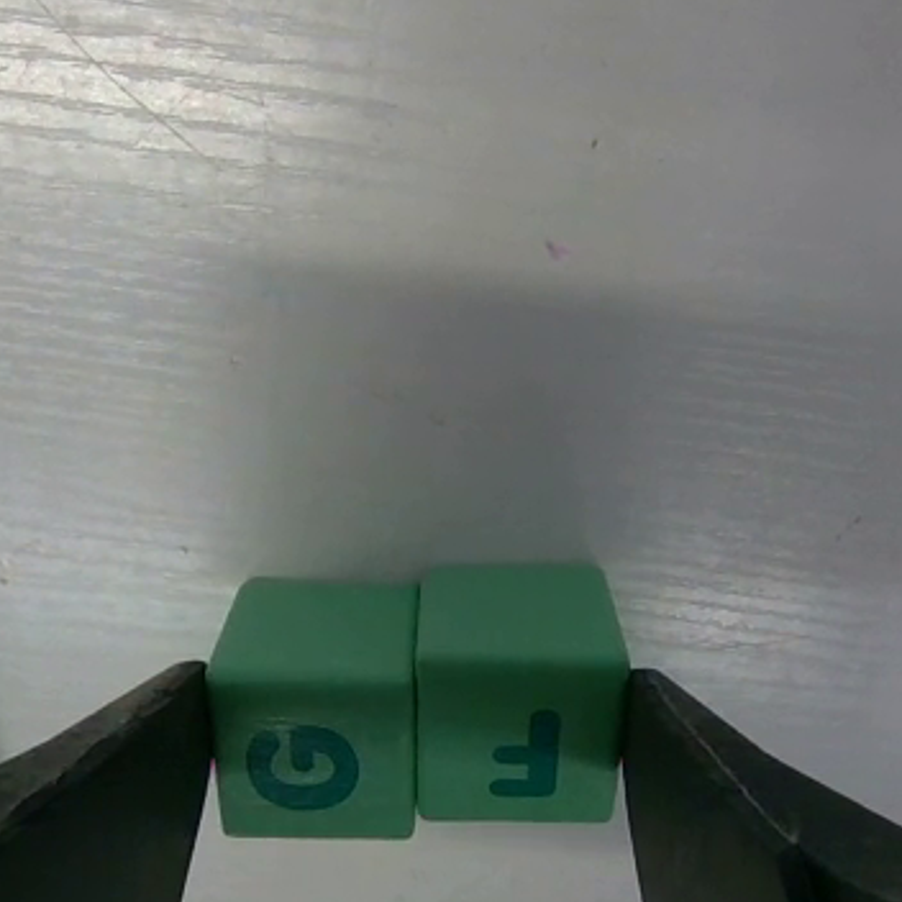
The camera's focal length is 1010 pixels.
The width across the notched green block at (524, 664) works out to 2.8 cm.
